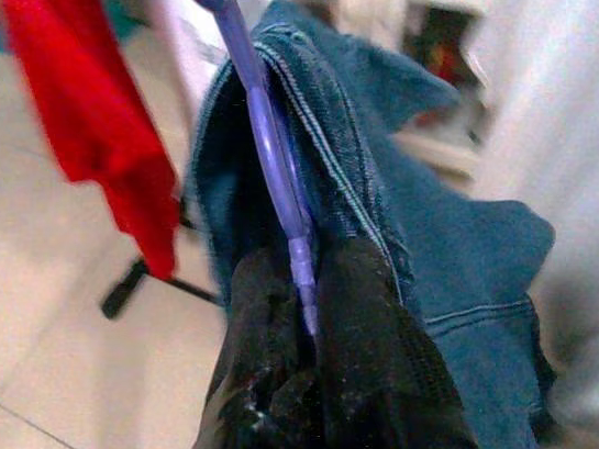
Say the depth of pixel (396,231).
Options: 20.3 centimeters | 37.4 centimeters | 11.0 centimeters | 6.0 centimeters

11.0 centimeters

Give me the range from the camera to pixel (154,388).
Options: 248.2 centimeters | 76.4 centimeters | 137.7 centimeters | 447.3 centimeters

76.4 centimeters

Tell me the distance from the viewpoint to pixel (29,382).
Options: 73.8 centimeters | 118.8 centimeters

73.8 centimeters

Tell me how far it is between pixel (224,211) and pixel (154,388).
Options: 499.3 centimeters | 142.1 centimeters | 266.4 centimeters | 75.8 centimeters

75.8 centimeters

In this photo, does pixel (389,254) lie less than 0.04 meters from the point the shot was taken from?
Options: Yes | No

No

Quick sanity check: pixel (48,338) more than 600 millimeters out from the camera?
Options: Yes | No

Yes

